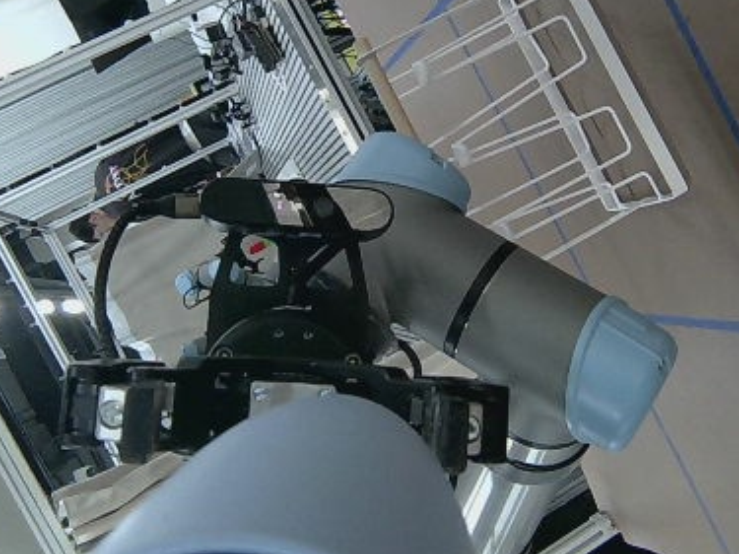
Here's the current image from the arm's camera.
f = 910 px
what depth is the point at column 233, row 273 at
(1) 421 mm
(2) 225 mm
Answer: 1
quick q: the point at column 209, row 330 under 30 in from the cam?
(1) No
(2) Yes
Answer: 2
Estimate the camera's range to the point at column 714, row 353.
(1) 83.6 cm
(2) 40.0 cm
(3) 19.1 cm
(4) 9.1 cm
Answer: 1
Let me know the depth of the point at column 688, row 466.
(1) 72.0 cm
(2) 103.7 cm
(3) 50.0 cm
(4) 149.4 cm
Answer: 2
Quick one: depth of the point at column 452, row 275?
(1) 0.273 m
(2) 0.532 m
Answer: 2
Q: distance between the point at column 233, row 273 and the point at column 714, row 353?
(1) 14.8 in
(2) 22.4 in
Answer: 2
